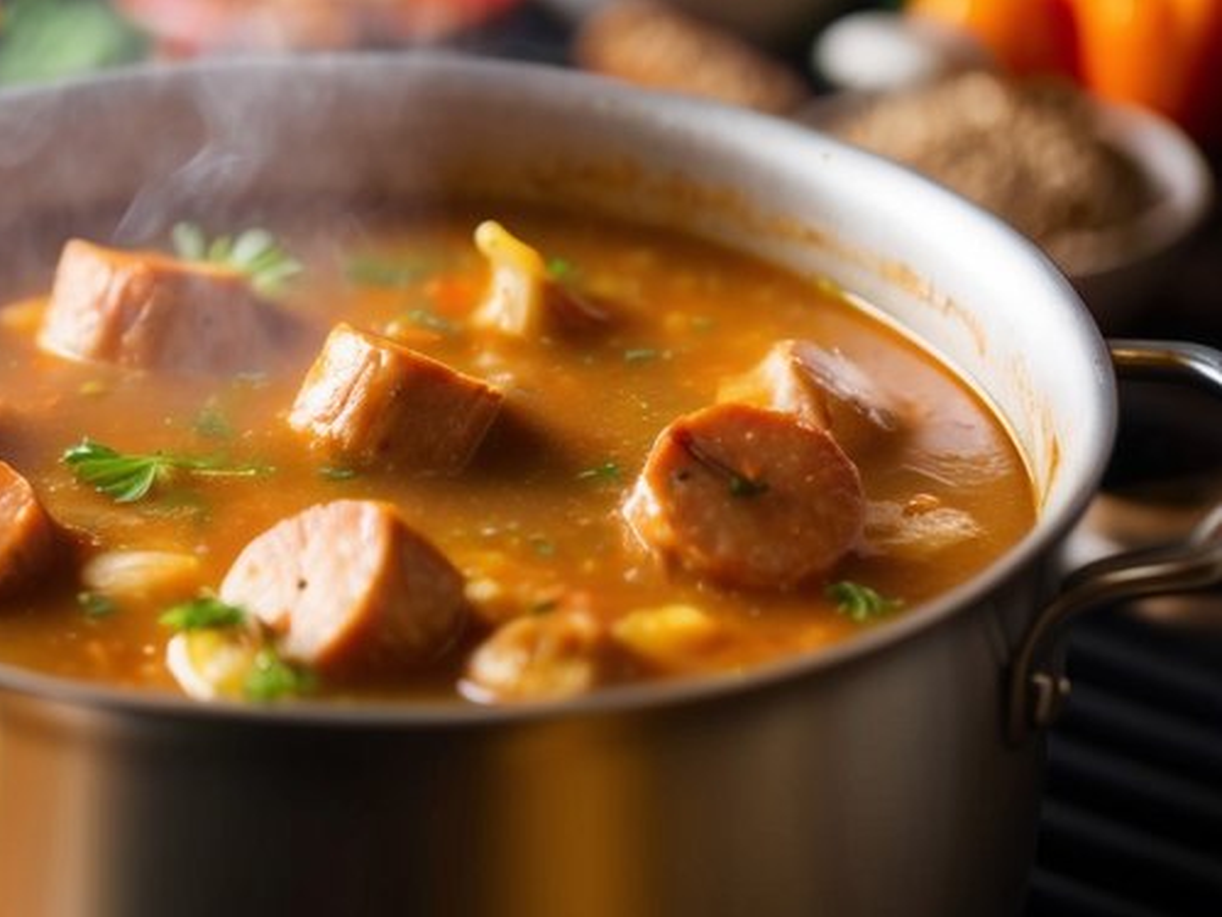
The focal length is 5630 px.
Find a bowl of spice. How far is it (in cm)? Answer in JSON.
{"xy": [1047, 169], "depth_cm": 140.4}
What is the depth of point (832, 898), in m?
1.01
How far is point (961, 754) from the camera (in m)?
1.02
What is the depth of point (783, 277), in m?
1.19
